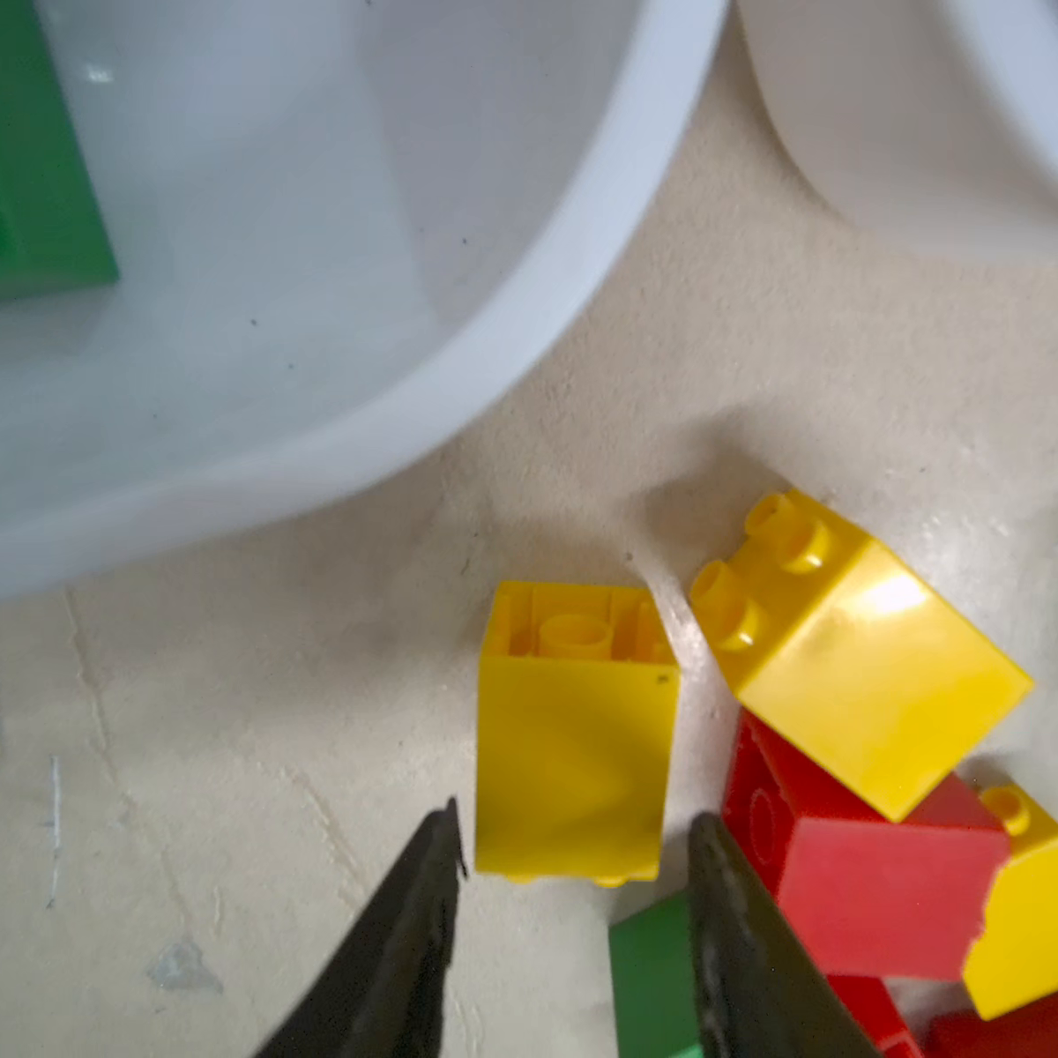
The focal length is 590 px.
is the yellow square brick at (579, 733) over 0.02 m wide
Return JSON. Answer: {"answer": true}
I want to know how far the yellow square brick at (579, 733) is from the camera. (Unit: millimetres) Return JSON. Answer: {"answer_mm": 96}
